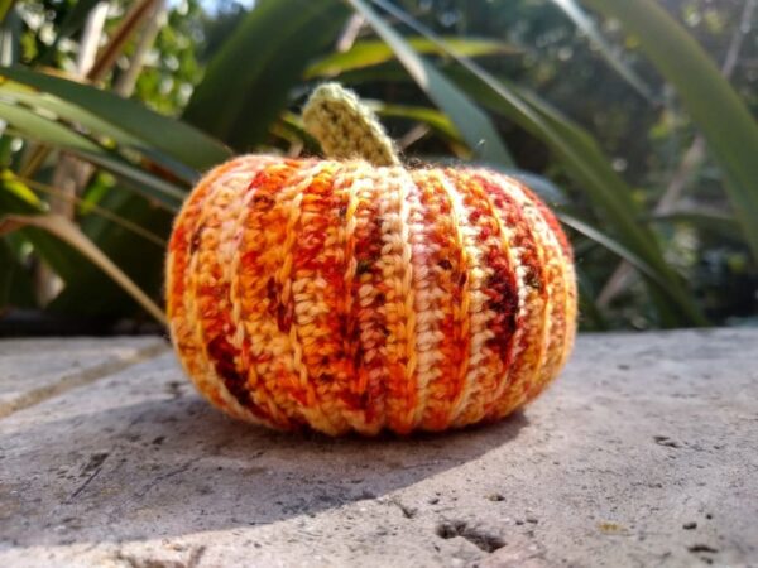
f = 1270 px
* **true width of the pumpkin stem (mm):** 15
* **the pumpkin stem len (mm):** 27
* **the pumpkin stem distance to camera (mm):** 311
